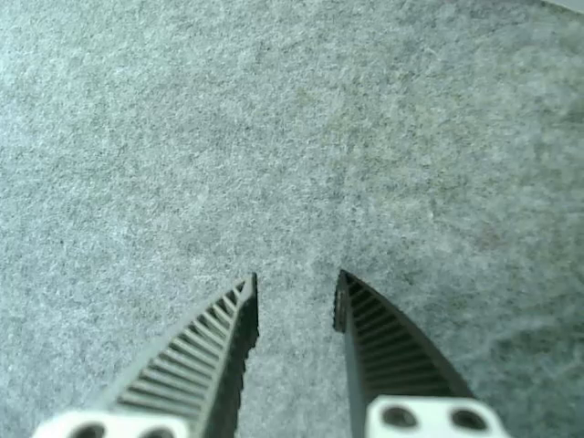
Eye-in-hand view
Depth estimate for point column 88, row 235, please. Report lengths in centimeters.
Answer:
21.2 cm
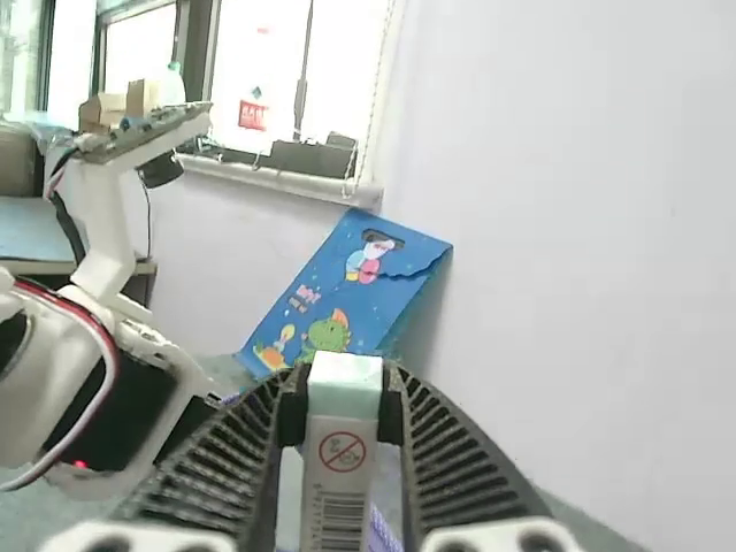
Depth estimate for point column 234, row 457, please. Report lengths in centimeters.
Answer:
9.0 cm
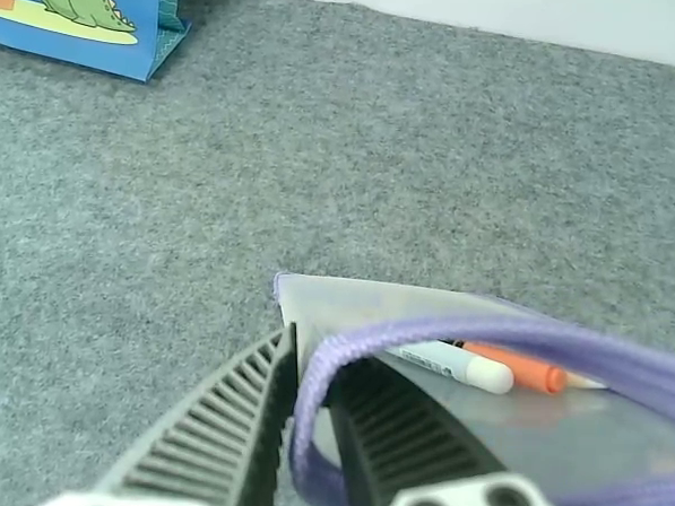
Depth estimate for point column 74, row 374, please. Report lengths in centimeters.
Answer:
27.4 cm
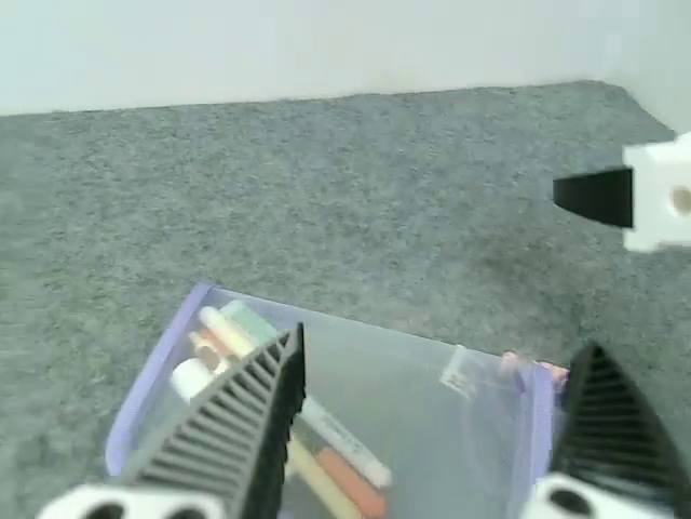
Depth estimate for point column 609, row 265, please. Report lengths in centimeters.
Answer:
41.9 cm
